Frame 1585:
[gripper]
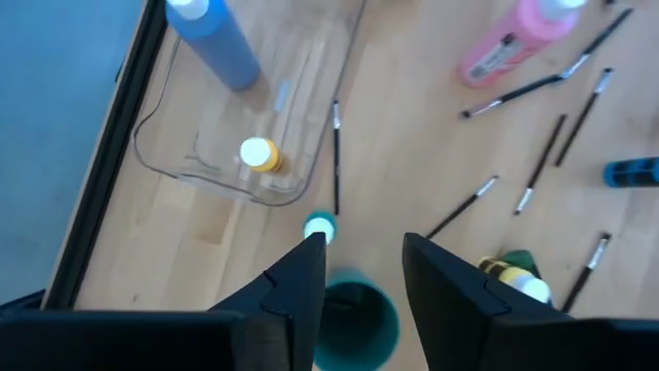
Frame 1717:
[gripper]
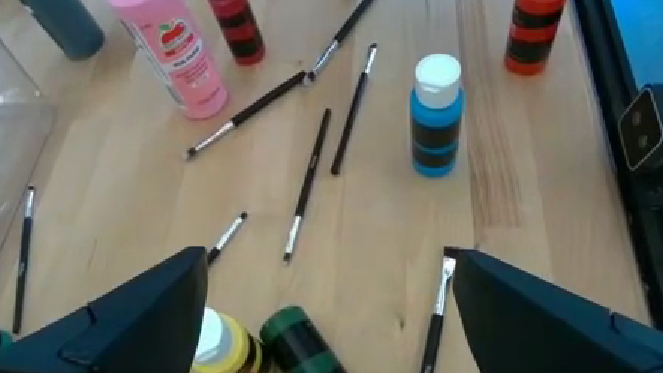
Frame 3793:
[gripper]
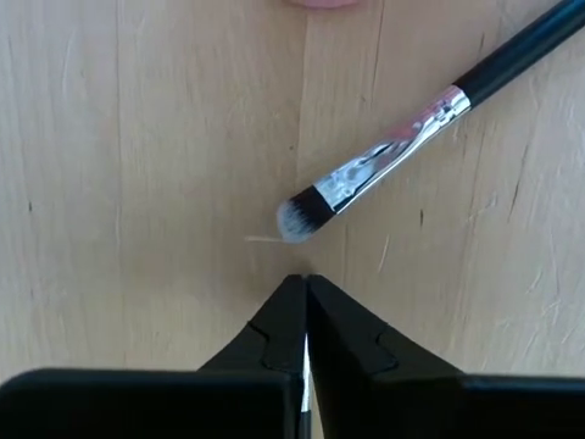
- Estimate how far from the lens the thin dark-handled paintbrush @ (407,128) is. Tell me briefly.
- Along the camera's viewing axis, the thin dark-handled paintbrush @ (407,128) is 0.094 metres out.
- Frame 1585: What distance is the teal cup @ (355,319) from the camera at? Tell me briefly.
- The teal cup @ (355,319) appears at a camera distance of 0.377 metres.
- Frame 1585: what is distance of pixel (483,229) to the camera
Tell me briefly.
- The range from the camera to pixel (483,229) is 0.412 metres.
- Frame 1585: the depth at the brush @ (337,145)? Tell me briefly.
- The estimated depth of the brush @ (337,145) from the camera is 0.410 metres.
